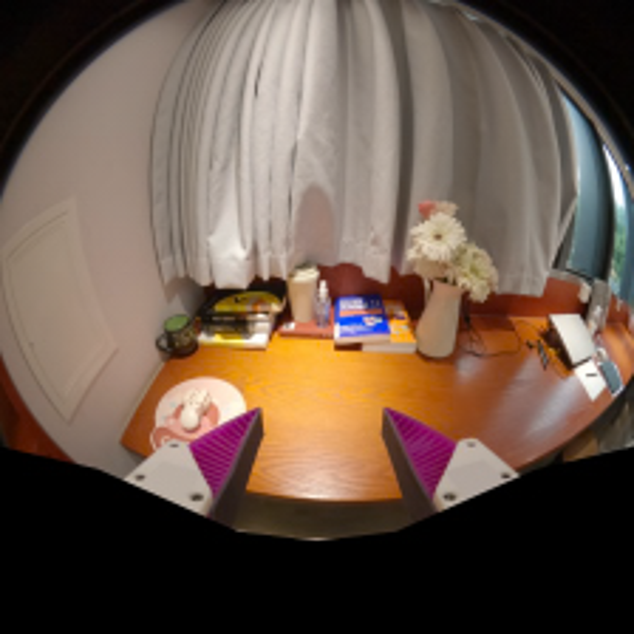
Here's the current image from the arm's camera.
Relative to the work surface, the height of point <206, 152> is 519mm.
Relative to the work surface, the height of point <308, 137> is 525mm.
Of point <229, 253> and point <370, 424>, point <229, 253> is higher.
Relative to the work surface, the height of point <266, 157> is 483mm.
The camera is 439mm above the work surface.
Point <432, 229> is 338mm above the work surface.
